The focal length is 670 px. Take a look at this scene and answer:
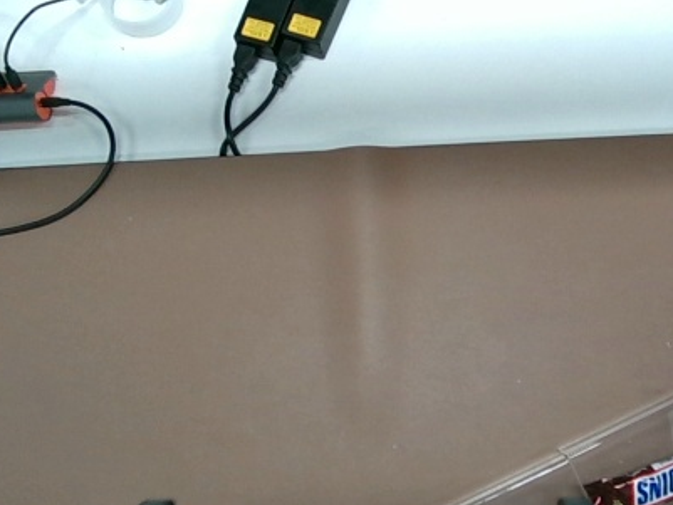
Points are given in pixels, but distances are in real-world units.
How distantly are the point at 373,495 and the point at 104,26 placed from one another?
1.745 ft

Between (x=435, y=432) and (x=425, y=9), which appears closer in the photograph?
(x=435, y=432)

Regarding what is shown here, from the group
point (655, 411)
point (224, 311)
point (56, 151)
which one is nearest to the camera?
point (655, 411)

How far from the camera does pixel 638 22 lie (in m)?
0.651

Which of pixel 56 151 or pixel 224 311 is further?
pixel 56 151

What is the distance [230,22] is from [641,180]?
0.444 metres

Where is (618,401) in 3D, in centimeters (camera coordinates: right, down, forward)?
(24.6, 13.1, 55.6)

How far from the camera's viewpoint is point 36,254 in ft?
2.219

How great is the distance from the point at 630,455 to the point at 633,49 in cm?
39.6

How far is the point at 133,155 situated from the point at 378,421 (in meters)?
0.366

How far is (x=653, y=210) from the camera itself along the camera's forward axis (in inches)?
24.41

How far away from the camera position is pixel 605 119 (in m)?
0.662

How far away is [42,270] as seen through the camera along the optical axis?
0.668 meters

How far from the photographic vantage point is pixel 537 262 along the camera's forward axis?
611 mm

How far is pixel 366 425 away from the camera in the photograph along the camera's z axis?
0.577m

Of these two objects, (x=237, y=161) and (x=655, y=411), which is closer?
(x=655, y=411)

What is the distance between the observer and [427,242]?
2.073 ft

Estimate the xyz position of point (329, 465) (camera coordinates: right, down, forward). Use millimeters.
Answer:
(-6, 183, 571)

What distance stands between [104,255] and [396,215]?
28.0 cm

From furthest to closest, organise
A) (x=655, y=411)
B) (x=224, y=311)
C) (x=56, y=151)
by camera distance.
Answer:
(x=56, y=151), (x=224, y=311), (x=655, y=411)

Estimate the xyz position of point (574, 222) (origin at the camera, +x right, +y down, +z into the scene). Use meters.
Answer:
(0.230, -0.030, 0.625)

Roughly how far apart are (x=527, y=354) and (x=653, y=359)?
0.112m

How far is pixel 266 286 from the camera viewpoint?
2.069ft
